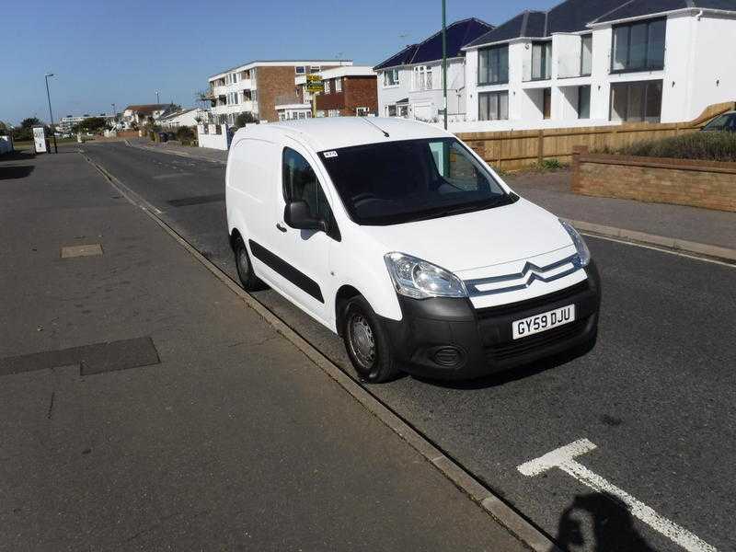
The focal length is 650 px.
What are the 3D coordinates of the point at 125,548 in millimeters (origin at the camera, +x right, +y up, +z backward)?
(-1175, -1322, -3166)

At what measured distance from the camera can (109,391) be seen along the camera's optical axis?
5078 millimetres

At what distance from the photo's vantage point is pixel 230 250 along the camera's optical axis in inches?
418

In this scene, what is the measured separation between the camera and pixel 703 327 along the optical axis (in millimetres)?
5953

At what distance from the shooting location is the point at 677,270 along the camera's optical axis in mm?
8078

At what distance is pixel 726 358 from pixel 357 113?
191ft

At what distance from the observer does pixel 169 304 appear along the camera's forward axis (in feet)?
24.5

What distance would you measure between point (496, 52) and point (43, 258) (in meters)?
39.2

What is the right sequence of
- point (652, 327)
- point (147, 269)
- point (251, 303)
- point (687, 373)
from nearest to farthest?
1. point (687, 373)
2. point (652, 327)
3. point (251, 303)
4. point (147, 269)

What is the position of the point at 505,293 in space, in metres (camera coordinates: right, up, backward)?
(0.92, -0.11, -4.36)

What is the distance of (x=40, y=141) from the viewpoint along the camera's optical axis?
59938 mm

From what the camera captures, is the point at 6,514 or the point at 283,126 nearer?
the point at 6,514

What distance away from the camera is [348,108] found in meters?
65.3

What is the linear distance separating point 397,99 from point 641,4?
25.0 meters

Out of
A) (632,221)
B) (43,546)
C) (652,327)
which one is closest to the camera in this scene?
(43,546)

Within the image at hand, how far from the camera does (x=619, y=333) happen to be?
19.3 feet

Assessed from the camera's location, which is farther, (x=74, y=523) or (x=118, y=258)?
(x=118, y=258)

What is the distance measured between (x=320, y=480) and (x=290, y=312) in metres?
3.45

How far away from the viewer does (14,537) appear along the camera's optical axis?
10.7 ft

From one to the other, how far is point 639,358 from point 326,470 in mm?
2908

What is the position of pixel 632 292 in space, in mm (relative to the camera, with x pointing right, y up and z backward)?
(2903, -177, -7168)

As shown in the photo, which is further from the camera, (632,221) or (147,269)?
(632,221)

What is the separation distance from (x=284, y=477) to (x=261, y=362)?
1909 mm
